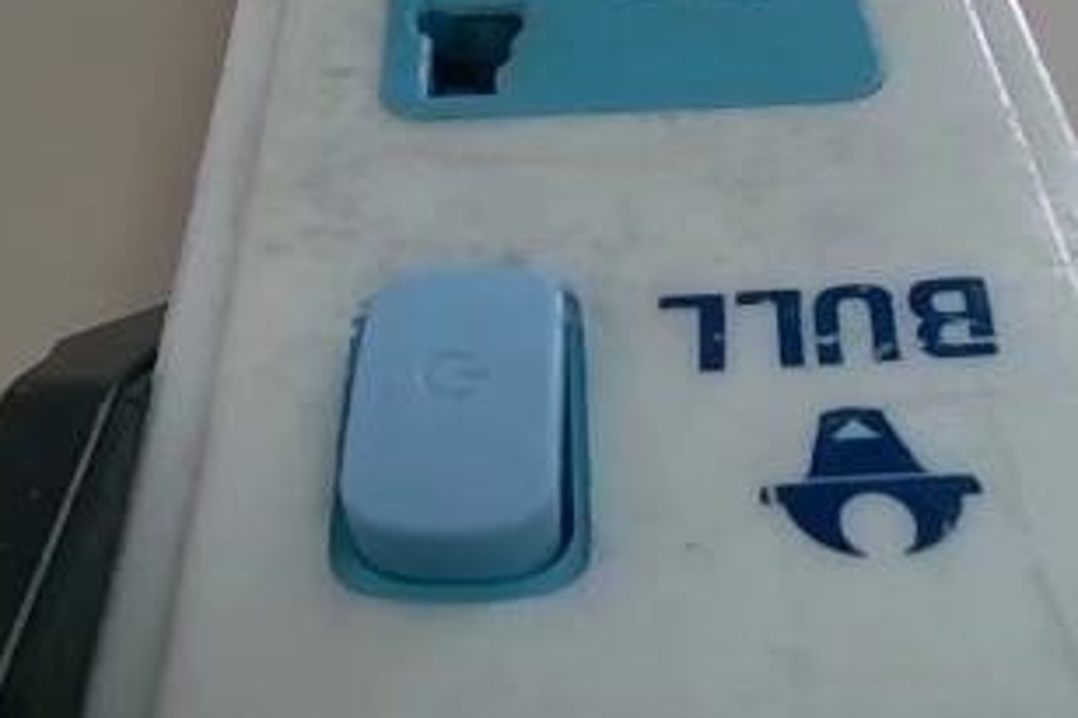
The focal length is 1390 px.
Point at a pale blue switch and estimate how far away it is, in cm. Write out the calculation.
Location: (456, 429)
Opposite edges: (344, 425), (565, 425)
Size in pixels = 565 - 344 = 221 px
Real size: about 1.1 cm
Distance from the camera = focal length * real size / size in pixels = 1390 * 1.1 / 221 = 6.9 cm
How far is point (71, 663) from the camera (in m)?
0.063
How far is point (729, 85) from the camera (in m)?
0.087
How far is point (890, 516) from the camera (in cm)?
6.6
